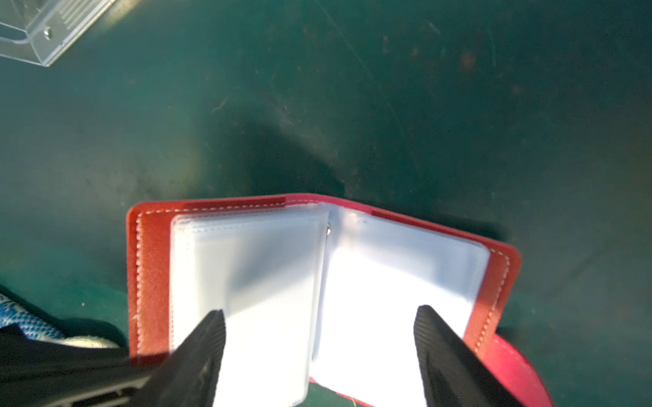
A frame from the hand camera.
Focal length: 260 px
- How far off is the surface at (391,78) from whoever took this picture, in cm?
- about 10.5 cm
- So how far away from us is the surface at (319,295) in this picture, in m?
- about 0.119 m
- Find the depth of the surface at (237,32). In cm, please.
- about 11.3 cm
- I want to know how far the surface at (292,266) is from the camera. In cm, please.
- about 10.4 cm
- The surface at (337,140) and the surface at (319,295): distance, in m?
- about 0.066 m
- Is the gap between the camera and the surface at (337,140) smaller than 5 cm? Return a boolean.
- false
